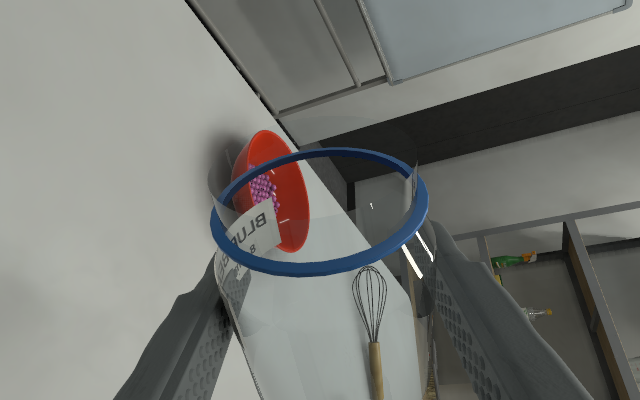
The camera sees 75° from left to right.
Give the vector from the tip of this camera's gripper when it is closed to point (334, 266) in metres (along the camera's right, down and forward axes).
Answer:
(-0.001, -0.005, -0.072)

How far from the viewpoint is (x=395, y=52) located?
62.72 inches

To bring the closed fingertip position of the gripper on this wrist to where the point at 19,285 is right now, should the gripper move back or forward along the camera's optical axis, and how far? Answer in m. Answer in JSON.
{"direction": "forward", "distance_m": 0.053}

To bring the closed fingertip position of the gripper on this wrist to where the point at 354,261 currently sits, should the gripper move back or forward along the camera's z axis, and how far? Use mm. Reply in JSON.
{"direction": "back", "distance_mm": 72}

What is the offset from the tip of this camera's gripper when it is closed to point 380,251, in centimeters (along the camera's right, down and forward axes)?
(1.0, -0.8, -7.0)

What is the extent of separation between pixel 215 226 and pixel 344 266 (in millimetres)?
40

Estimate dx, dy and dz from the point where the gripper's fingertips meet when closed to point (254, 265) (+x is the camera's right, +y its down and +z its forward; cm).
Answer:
(-2.0, -0.5, -6.8)

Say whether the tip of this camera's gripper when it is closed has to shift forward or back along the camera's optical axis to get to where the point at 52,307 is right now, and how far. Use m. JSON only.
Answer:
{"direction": "forward", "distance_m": 0.067}

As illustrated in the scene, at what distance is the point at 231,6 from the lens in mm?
1727

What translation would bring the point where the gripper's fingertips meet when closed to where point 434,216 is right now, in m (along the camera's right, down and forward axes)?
(0.798, 0.095, 2.736)

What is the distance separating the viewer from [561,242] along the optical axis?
2457mm

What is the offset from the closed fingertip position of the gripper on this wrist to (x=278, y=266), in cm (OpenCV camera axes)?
(-1.4, -0.5, -7.0)

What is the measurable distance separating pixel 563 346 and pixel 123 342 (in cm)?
247.3

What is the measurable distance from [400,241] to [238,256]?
0.040m

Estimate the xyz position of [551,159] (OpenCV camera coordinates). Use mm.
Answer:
(1538, -269, 2754)

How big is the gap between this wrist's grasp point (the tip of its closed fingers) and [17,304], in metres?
0.174

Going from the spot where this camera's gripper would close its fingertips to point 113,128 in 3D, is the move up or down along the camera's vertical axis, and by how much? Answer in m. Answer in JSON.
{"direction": "up", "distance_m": 0.073}

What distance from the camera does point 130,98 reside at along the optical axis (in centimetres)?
32.5

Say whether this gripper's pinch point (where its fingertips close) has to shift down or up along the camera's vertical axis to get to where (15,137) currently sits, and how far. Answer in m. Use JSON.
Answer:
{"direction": "up", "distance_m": 0.056}

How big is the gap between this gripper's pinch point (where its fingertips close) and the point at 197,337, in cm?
7.1
